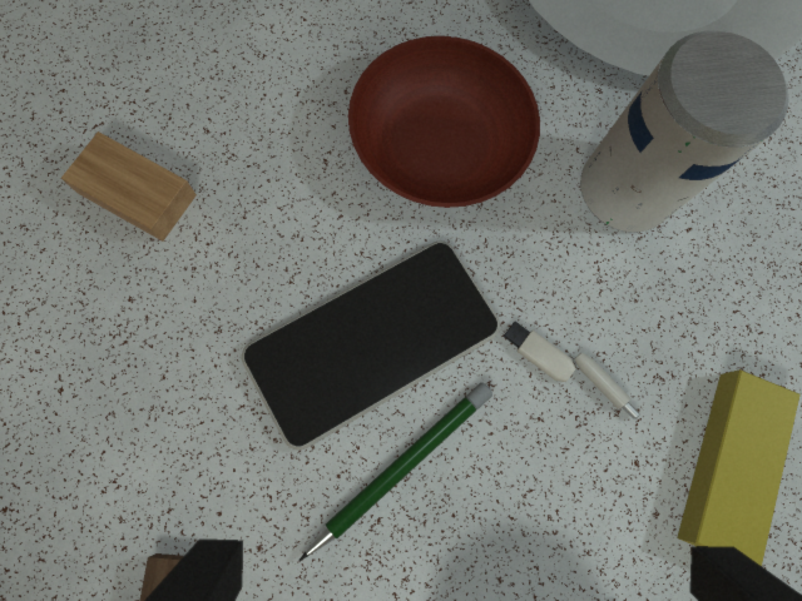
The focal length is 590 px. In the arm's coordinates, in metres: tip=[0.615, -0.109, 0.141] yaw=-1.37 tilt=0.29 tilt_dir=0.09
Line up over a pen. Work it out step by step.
Pen: pixel (400, 467)
Going straight down, the gripper lands at: (408, 500)
Gap right in the picture ≈ -0.005 m
Gap up in the picture ≈ 0.018 m
Picture right, in the arm's axes = (cos(yaw), sin(yaw)) = (cos(-1.37), sin(-1.37)) = (0.199, -0.980)
Picture up, in the arm's axes = (-sin(yaw), cos(yaw)) = (0.980, 0.199)
Move = gap right × picture right + gap up × picture up = -0.005 × (0.199, -0.980) + 0.018 × (0.980, 0.199) = (0.017, 0.008) m
Target = tip + move = (0.615, -0.109) + (0.017, 0.008) = (0.632, -0.101) m
Distance to move = √(0.017² + 0.008²) = 0.019 m
Lined up before moving (within 0.02 m)? 0.019 < 0.02, so yes
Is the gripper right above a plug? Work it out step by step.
Plug: pixel (605, 383)
Going straight down, the gripper lands at: (408, 500)
Gap right in the picture ≈ 0.120 m
Gap up in the picture ≈ 0.070 m
Picture right, in the arm's axes = (cos(yaw), sin(yaw)) = (cos(-1.37), sin(-1.37)) = (0.199, -0.980)
Picture up, in the arm's axes = (-sin(yaw), cos(yaw)) = (0.980, 0.199)
Move = gap right × picture right + gap up × picture up = 0.120 × (0.199, -0.980) + 0.070 × (0.980, 0.199) = (0.092, -0.104) m
Target = tip + move = (0.615, -0.109) + (0.092, -0.104) = (0.707, -0.213) m
Distance to move = √(0.092² + (-0.104)²) = 0.139 m
Lined up (within 0.02 m)? 0.139 ≥ 0.02, so no
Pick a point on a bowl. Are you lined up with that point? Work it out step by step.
Bowl: pixel (444, 122)
Going straight down, the gripper lands at: (408, 500)
Gap right in the picture ≈ 0.021 m
Gap up in the picture ≈ 0.250 m
Picture right, in the arm's axes = (cos(yaw), sin(yaw)) = (cos(-1.37), sin(-1.37)) = (0.199, -0.980)
Picture up, in the arm's axes = (-sin(yaw), cos(yaw)) = (0.980, 0.199)
Move = gap right × picture right + gap up × picture up = 0.021 × (0.199, -0.980) + 0.250 × (0.980, 0.199) = (0.249, 0.029) m
Target = tip + move = (0.615, -0.109) + (0.249, 0.029) = (0.864, -0.080) m
Distance to move = √(0.249² + 0.029²) = 0.251 m
Lined up (within 0.02 m)? 0.251 ≥ 0.02, so no
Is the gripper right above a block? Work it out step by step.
Block: pixel (739, 465)
Going straight down, the gripper lands at: (408, 500)
Gap right in the picture ≈ 0.191 m
Gap up in the picture ≈ 0.023 m
Picture right, in the arm's axes = (cos(yaw), sin(yaw)) = (cos(-1.37), sin(-1.37)) = (0.199, -0.980)
Picture up, in the arm's axes = (-sin(yaw), cos(yaw)) = (0.980, 0.199)
Move = gap right × picture right + gap up × picture up = 0.191 × (0.199, -0.980) + 0.023 × (0.980, 0.199) = (0.061, -0.183) m
Target = tip + move = (0.615, -0.109) + (0.061, -0.183) = (0.676, -0.292) m
Distance to move = √(0.061² + (-0.183)²) = 0.193 m
Lined up (within 0.02 m)? 0.193 ≥ 0.02, so no
